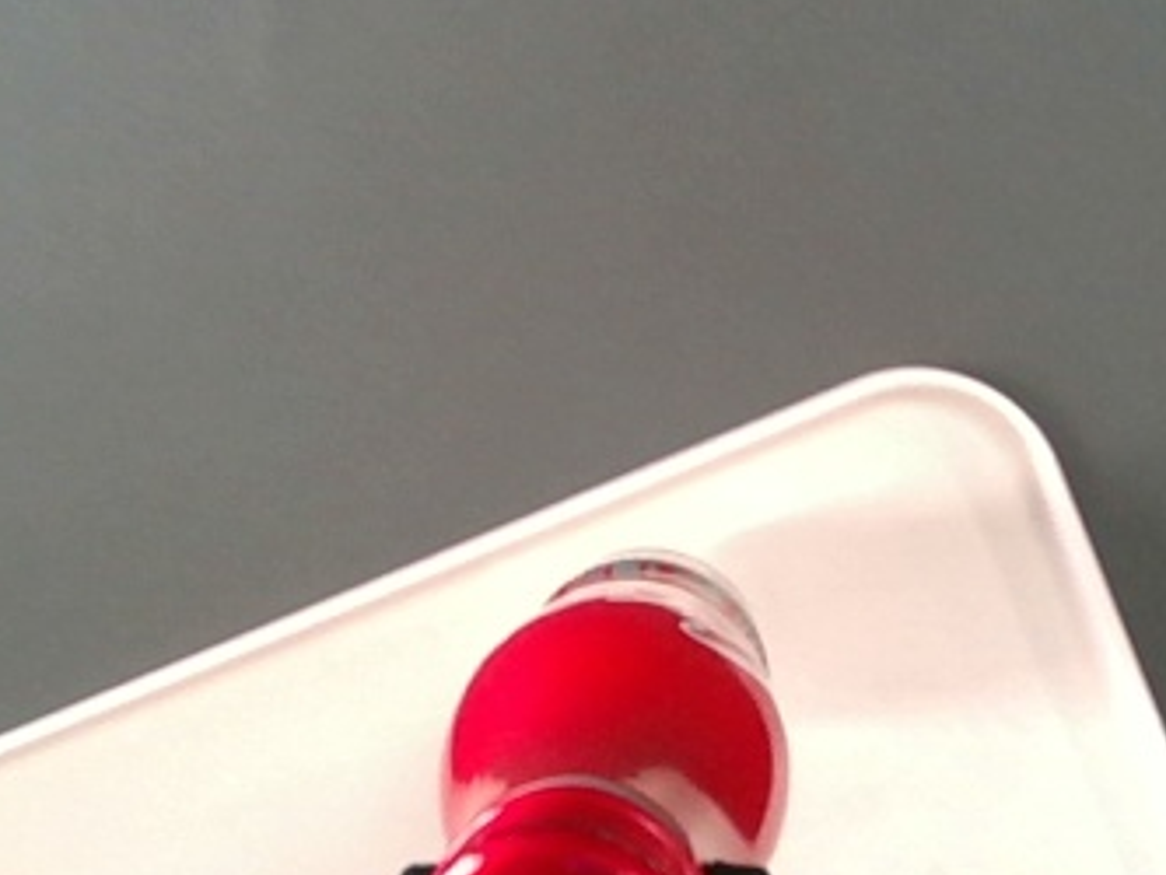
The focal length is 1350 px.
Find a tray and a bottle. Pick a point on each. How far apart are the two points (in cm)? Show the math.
Tray: pixel (162, 859), depth: about 38.4 cm
Bottle: pixel (614, 740), depth: about 17.7 cm
Gap across the image: about 15.4 cm
Depth gap = 38.4 - 17.7 = 20.7 cm
Distance = sqrt(gap across the image^2 + depth gap^2) = sqrt(15.4^2 + 20.7^2) = 25.8 cm
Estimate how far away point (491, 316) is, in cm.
34.4
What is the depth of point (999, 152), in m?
0.323
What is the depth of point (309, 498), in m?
0.359
